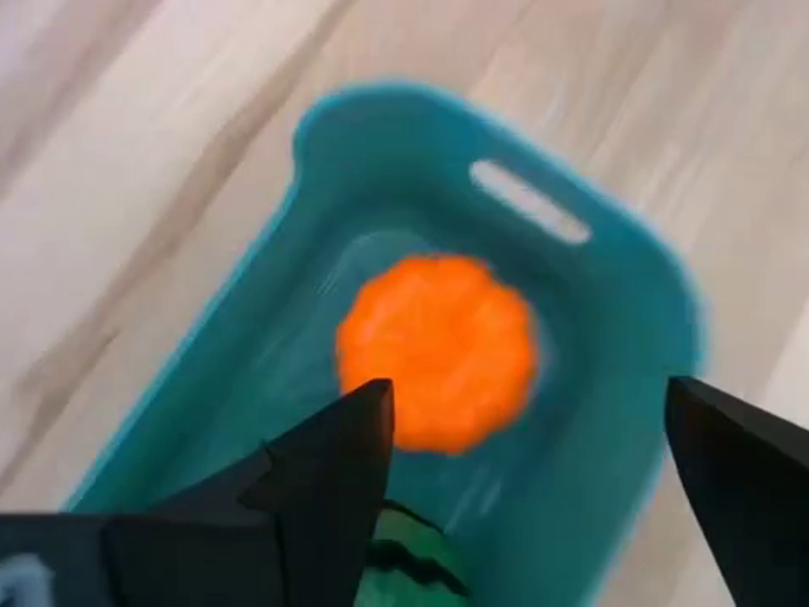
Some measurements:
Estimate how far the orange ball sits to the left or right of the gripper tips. 2.1 cm left
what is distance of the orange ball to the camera about 15.3 cm
